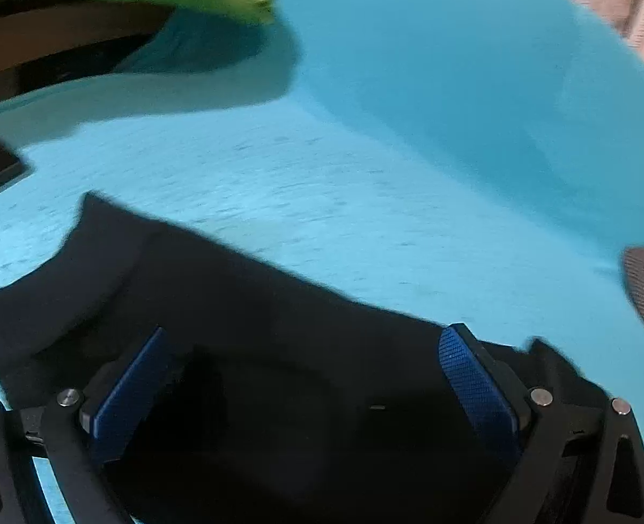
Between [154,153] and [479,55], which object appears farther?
[479,55]

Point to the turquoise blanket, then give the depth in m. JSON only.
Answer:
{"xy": [429, 122], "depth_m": 0.484}

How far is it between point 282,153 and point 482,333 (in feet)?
0.852

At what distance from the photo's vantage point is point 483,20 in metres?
0.389

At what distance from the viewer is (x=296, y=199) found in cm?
28.1

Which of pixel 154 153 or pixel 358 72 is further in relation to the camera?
pixel 358 72

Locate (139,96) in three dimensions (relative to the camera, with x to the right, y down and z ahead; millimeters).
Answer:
(-223, -199, 324)

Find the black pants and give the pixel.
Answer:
(267, 304)

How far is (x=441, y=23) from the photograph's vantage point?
405 millimetres

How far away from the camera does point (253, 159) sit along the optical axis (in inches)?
12.02

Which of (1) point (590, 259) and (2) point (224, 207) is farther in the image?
(1) point (590, 259)

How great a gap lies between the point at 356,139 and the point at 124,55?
399 millimetres

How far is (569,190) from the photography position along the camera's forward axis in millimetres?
498

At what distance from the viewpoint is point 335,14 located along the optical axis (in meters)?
0.425

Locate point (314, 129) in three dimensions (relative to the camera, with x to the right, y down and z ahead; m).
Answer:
(-0.009, -0.176, 0.417)

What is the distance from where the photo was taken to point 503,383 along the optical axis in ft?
0.249

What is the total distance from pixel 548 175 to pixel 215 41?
0.640m

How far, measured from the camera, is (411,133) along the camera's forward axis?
0.497 meters

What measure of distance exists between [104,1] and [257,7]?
21.8 cm
